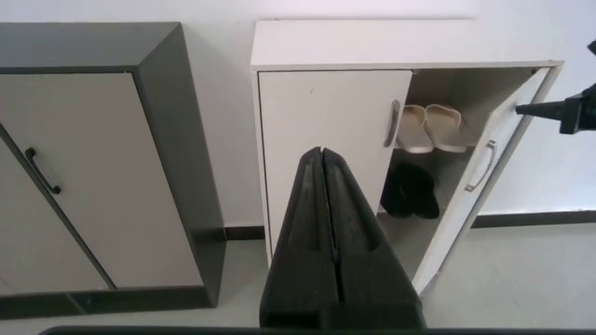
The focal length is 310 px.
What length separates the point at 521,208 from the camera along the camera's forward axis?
113.7 cm

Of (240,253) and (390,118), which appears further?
(240,253)

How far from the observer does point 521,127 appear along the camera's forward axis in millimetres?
549

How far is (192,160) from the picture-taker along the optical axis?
71.1cm

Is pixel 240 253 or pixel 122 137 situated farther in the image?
pixel 240 253

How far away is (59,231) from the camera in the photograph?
0.66 m

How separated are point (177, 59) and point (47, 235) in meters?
0.48

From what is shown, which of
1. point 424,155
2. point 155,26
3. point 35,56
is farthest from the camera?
point 424,155

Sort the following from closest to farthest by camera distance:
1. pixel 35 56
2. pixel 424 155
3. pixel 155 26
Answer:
pixel 35 56
pixel 155 26
pixel 424 155

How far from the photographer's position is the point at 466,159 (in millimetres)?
707

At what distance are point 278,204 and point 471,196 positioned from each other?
0.41m

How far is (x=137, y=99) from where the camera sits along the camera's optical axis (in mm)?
469

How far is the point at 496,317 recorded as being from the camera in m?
0.93

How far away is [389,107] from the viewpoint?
1.645ft

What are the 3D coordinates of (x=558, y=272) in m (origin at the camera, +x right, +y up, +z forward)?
(0.880, -0.335, 1.025)

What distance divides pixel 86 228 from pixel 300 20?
0.64 m

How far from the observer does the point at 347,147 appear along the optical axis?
54.9 centimetres

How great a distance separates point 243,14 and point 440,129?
48.8 centimetres

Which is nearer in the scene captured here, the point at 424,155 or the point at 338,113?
the point at 338,113

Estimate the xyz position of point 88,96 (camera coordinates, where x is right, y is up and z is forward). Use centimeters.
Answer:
(-31.0, 11.4, 46.5)

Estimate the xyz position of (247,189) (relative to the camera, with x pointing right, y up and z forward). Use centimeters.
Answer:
(-15.0, -5.5, 97.7)

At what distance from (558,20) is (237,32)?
743 millimetres

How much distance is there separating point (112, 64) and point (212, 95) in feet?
1.08
